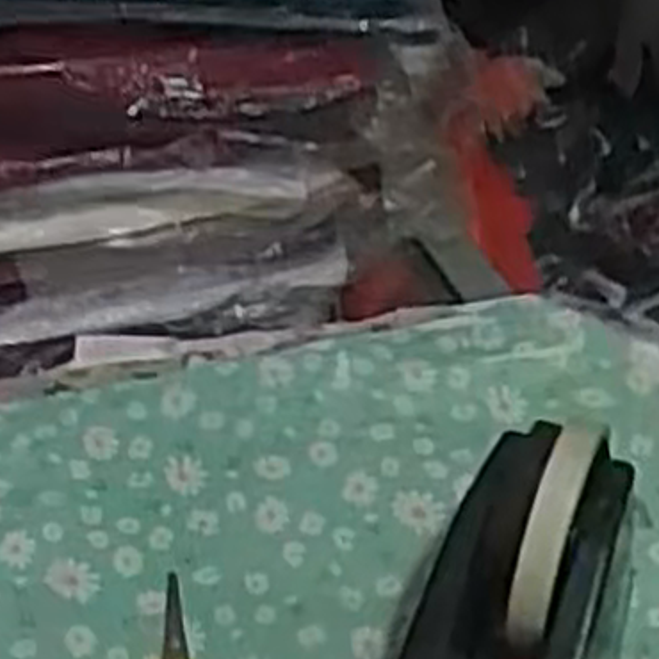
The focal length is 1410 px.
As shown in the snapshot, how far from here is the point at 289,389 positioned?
0.619 meters

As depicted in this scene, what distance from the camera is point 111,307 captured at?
636mm

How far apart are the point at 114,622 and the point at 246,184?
8.13 inches

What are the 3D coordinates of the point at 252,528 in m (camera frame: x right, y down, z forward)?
(-0.032, 0.082, 0.577)

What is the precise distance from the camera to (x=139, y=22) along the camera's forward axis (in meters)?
0.602

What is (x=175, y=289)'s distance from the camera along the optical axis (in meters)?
0.642

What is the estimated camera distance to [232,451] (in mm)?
598

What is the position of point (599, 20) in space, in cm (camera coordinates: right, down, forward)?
(22.2, -25.5, 119.6)

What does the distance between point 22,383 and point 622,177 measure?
831 mm

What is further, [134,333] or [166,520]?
[134,333]

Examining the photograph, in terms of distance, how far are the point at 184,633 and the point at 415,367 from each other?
16.4 centimetres

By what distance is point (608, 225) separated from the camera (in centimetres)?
136.5

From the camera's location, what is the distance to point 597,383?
62.3cm

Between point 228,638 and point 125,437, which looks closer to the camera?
point 228,638

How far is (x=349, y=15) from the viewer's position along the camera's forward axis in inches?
25.15

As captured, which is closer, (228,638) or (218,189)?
(228,638)

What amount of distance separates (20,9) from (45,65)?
2.6 cm

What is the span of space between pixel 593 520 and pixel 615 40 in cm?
81.1

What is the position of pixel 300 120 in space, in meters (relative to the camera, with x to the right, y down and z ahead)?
(-0.013, -0.092, 0.625)

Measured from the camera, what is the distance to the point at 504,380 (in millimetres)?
623

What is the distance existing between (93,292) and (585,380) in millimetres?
221
